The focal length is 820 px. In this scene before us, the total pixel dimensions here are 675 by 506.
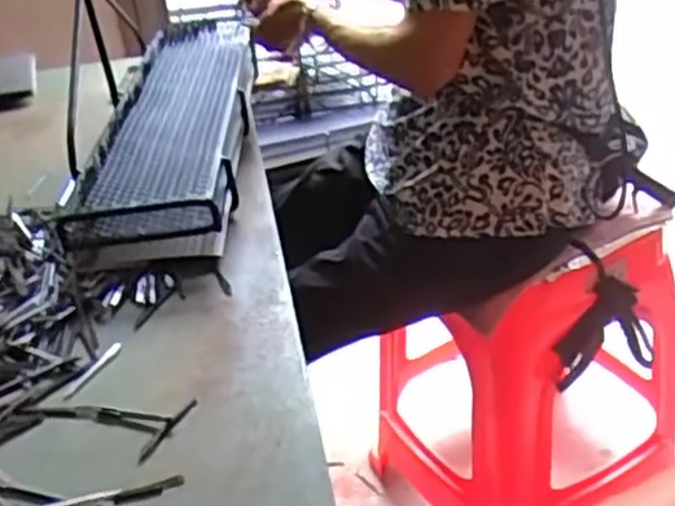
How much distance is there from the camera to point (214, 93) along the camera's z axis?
3.502 ft

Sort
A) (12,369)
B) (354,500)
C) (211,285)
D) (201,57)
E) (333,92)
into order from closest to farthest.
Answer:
(12,369) → (211,285) → (201,57) → (354,500) → (333,92)

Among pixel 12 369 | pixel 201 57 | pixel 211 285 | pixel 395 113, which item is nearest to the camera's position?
pixel 12 369

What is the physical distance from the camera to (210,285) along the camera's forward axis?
771mm

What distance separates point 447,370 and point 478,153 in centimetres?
55.9

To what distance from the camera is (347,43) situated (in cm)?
91.1

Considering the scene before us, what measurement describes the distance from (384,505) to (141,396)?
0.776 meters

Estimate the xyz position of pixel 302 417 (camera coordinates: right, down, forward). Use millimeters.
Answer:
(-25, 118, 594)

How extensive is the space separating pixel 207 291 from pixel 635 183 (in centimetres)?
57.4

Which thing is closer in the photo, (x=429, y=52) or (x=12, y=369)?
(x=12, y=369)

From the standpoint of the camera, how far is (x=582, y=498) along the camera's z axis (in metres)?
1.085

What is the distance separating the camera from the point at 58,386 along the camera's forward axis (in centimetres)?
66.1

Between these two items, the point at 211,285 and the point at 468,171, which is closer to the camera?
the point at 211,285

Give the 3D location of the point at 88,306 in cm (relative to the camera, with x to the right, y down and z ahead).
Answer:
(-22.0, 4.7, 74.4)

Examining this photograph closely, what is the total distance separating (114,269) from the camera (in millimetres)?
802

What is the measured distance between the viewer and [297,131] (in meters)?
2.292

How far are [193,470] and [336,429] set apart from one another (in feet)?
3.273

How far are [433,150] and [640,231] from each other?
30.2 centimetres

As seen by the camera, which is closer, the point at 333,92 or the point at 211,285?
the point at 211,285

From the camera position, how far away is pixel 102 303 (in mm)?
764

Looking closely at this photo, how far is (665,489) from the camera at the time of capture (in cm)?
34.2

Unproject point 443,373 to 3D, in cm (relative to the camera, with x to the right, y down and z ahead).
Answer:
(17.6, 20.0, 135.9)

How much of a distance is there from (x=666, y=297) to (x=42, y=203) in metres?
0.795
